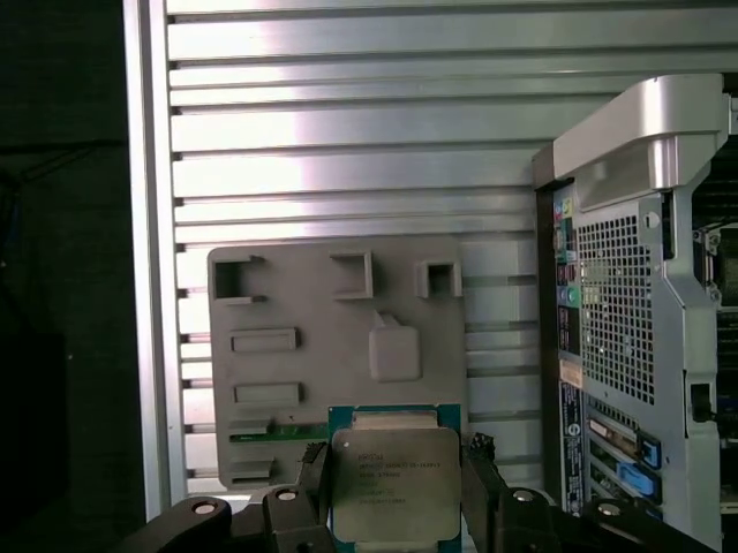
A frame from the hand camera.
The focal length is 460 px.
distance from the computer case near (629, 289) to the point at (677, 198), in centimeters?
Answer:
6.1
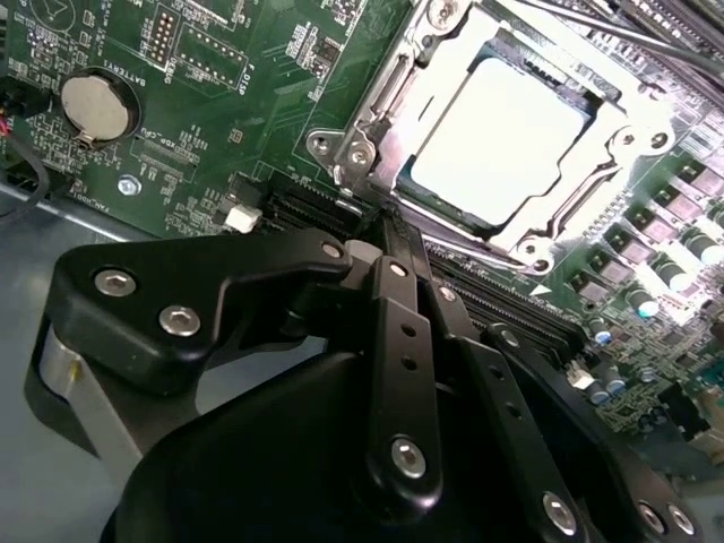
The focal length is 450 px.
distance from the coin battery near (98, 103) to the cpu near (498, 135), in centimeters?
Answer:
12.4
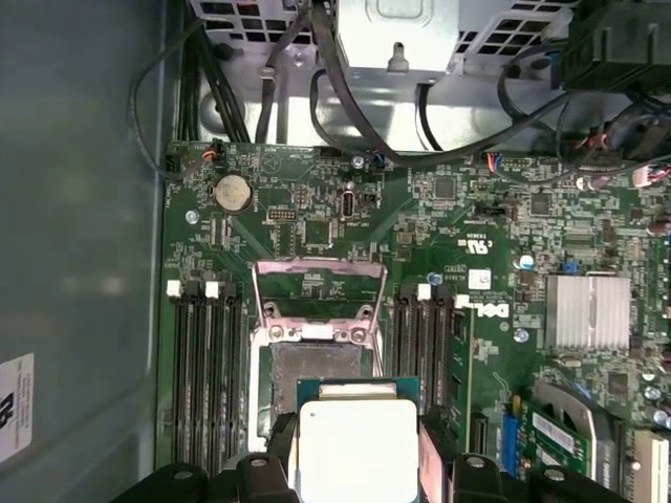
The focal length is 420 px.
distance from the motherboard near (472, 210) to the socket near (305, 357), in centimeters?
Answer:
13.1
